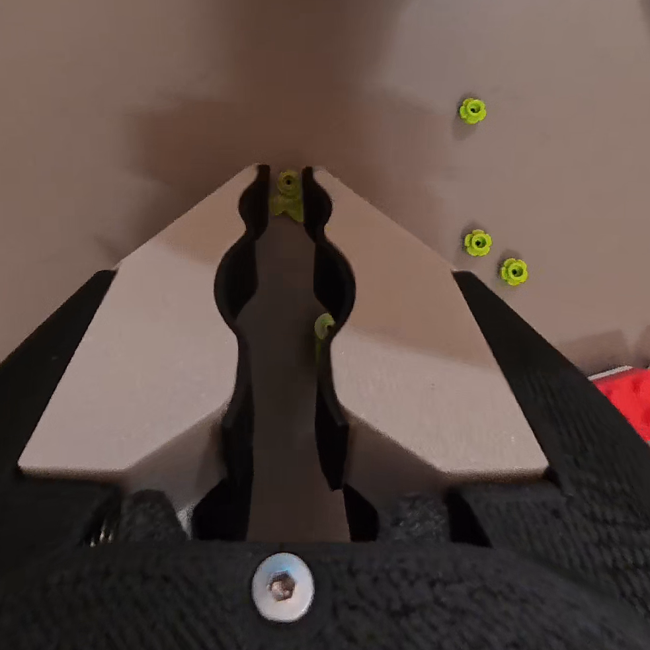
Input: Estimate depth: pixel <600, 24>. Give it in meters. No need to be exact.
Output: 0.16 meters
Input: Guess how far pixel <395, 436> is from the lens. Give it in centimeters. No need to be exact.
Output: 7 centimeters
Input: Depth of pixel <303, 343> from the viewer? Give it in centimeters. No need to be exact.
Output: 16 centimeters
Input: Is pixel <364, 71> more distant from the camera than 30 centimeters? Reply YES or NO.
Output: NO
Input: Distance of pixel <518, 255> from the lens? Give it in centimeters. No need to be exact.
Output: 16 centimeters
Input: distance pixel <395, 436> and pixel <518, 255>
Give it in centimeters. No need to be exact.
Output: 10 centimeters
